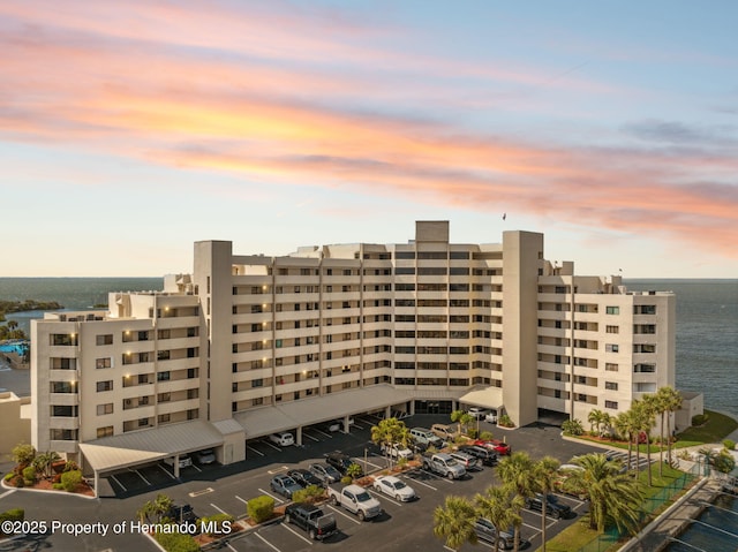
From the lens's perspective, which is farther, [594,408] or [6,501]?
[594,408]

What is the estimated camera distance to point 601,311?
7938cm

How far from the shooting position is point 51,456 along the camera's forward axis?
5975 centimetres

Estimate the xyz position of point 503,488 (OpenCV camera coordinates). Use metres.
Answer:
(10.18, 16.08, 39.94)

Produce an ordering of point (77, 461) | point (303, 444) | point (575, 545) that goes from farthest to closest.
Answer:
point (303, 444) > point (77, 461) > point (575, 545)

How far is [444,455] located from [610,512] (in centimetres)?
2319

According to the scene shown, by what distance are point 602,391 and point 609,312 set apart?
11731mm

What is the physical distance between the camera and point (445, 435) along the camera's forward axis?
3054 inches

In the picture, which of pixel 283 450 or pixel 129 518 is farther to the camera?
pixel 283 450

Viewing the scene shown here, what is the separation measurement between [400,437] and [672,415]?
4281 centimetres

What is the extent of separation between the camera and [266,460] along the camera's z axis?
66875 mm

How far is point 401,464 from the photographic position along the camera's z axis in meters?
63.7

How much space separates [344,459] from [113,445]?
2677 centimetres

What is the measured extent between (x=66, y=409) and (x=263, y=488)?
24.5 metres

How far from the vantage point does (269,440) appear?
7369 centimetres

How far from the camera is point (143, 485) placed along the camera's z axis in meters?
58.9

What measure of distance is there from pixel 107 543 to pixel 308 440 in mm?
31394

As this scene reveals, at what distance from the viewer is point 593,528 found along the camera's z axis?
49531 millimetres

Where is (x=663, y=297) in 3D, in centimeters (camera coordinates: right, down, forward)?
(4284, 319, 7662)

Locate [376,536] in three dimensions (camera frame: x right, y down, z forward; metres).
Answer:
(0.69, 23.83, 48.19)

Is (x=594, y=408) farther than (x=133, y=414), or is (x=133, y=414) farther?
(x=594, y=408)

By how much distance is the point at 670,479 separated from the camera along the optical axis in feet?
202

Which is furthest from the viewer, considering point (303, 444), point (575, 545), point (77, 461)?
point (303, 444)
